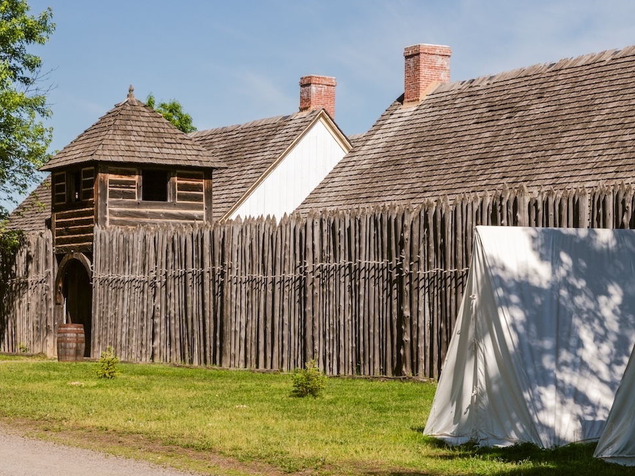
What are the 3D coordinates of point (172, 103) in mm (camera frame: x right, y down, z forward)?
(-6451, -5967, 50281)

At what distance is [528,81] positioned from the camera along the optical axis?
24214 millimetres

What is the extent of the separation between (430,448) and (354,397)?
14.0 feet

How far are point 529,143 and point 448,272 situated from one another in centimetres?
614

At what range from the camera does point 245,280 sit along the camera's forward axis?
783 inches

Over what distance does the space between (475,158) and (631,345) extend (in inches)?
446

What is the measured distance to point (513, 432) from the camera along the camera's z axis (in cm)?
1040

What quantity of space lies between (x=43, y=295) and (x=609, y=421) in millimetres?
17796

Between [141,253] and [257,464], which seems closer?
[257,464]

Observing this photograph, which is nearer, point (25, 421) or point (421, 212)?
point (25, 421)

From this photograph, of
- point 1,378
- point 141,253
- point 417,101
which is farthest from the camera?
point 417,101

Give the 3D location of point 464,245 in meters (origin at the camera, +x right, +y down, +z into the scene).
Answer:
(2.06, 0.10, 16.03)

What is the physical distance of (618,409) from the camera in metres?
9.50

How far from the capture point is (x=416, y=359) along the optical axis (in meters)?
16.7

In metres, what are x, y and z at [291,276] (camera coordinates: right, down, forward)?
(-0.43, 0.65, 18.96)

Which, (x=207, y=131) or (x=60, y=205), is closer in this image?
(x=60, y=205)

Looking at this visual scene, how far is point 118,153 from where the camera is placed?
24908mm

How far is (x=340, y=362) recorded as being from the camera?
1805cm

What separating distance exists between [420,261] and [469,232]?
3.39ft

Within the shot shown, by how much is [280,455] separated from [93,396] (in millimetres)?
5751

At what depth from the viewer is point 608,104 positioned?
69.6 feet

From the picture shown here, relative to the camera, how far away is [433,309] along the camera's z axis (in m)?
16.4

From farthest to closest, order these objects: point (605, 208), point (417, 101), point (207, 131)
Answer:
1. point (207, 131)
2. point (417, 101)
3. point (605, 208)
